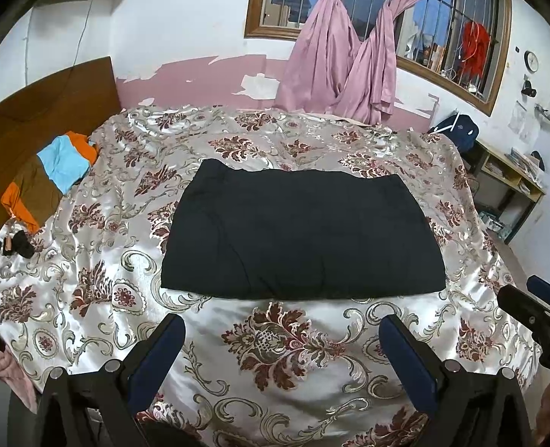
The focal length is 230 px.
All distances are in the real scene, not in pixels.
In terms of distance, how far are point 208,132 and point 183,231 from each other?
752mm

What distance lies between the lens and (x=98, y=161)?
77.7 cm

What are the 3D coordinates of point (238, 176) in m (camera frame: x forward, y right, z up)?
(0.465, -0.074, 0.096)

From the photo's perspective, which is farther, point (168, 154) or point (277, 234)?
point (168, 154)

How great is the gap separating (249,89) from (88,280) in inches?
50.49

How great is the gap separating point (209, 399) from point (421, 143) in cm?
146.8

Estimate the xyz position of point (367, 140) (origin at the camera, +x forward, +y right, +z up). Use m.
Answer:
(1.090, 0.471, 0.437)

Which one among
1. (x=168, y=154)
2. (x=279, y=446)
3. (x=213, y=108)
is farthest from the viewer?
(x=213, y=108)

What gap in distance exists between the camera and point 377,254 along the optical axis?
0.37 meters

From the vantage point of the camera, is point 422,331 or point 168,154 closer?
point 422,331

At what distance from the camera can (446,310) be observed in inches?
15.14

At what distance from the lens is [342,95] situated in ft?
3.84

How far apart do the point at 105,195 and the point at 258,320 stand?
661 millimetres

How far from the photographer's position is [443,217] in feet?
2.44

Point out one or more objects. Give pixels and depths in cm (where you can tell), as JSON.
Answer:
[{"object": "black garment", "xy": [300, 232], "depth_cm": 37.3}, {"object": "side wall", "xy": [541, 229]}, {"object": "floral bedspread", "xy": [285, 365], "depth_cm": 30.7}]

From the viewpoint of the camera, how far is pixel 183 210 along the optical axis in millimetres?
382

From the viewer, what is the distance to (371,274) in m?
0.36

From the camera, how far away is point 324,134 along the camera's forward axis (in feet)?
3.42
